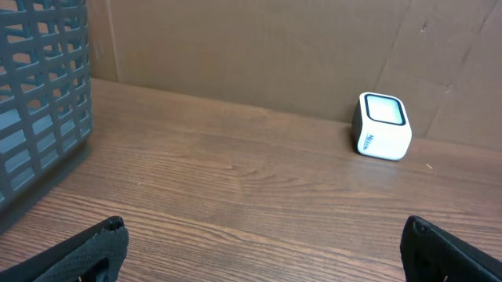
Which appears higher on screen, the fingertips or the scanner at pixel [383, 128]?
the scanner at pixel [383, 128]
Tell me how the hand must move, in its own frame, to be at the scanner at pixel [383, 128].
right: 0.236 meters, down: 0.107 meters and forward: 0.351 meters
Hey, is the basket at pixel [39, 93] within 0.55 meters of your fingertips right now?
yes
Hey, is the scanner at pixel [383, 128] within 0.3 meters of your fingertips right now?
no
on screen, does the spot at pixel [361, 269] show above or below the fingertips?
below
